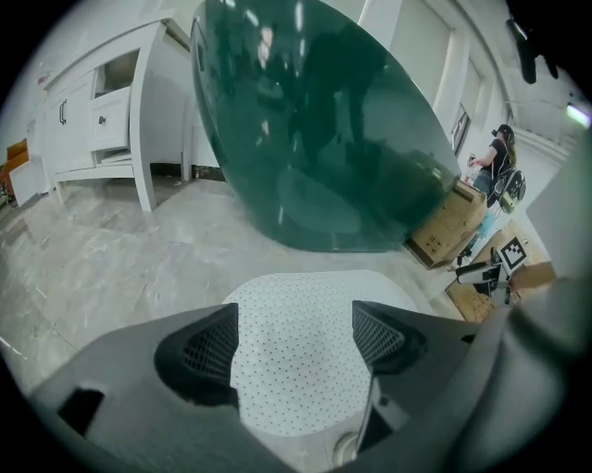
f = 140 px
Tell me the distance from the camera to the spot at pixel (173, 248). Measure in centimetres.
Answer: 35.4 centimetres.
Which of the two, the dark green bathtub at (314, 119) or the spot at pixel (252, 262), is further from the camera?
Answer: The spot at pixel (252, 262).
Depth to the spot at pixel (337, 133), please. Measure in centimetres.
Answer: 22.5 centimetres.
